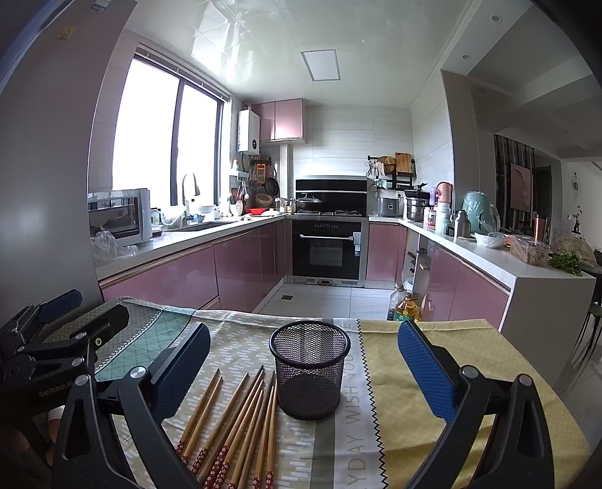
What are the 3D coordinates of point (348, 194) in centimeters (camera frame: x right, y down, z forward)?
(55.1, -79.0, 267.0)

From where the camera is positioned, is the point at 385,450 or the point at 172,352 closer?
the point at 172,352

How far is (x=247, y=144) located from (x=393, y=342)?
8.358 feet

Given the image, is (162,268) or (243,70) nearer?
(162,268)

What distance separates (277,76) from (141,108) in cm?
137.3

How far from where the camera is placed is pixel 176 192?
1.676m

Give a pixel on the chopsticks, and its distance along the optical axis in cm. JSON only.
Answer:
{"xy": [235, 417], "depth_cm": 22.2}

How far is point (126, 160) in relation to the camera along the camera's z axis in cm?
108.2

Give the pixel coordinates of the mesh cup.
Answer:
(309, 366)

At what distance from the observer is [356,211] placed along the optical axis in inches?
102.20

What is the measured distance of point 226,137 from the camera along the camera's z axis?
85.64 inches

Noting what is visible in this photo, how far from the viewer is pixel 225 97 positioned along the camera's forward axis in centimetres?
198.1

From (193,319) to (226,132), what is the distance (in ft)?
7.850

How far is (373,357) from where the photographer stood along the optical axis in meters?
0.339

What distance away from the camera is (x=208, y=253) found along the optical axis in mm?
1162

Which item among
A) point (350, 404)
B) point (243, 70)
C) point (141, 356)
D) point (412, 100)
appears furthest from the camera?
point (412, 100)

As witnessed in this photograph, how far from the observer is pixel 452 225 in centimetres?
117.2

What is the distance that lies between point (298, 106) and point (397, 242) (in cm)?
199.9

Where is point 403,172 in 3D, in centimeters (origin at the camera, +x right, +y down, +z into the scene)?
(124.9, -109.5, 252.6)
